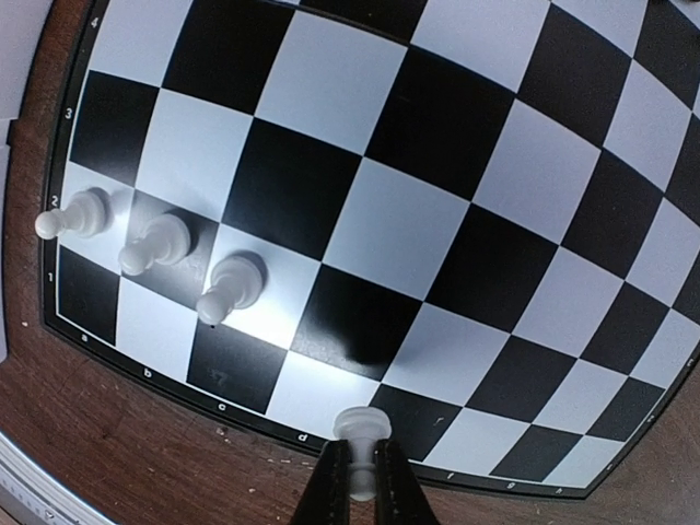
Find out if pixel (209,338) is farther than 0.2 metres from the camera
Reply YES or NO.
NO
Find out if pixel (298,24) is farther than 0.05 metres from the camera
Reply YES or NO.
YES
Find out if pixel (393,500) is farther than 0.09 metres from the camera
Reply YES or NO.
NO
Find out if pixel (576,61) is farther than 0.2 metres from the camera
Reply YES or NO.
NO
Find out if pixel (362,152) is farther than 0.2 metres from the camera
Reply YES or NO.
NO
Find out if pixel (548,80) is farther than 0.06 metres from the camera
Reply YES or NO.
YES
